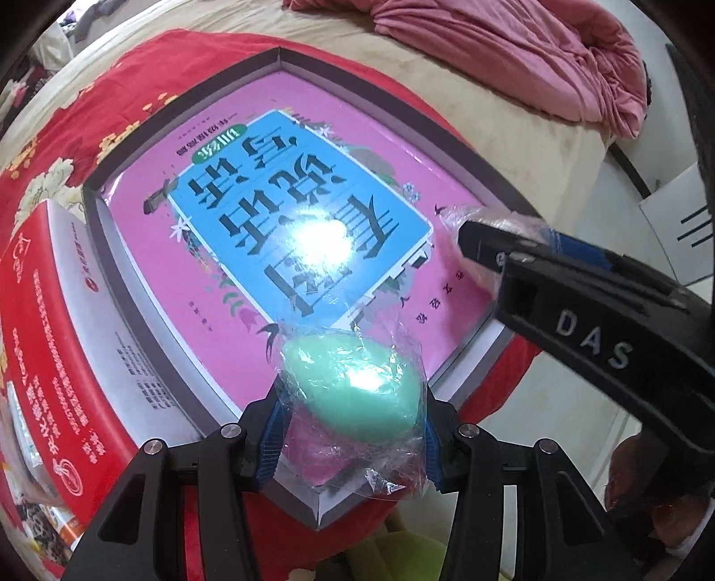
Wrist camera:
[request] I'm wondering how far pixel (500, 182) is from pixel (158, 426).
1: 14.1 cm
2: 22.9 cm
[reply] 2
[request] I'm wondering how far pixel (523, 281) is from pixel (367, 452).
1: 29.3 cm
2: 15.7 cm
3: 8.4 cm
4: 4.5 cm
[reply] 3
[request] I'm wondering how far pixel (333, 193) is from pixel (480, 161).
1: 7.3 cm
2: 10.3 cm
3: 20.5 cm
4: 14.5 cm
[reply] 2
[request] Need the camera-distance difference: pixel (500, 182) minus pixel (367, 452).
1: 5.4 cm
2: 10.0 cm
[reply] 1
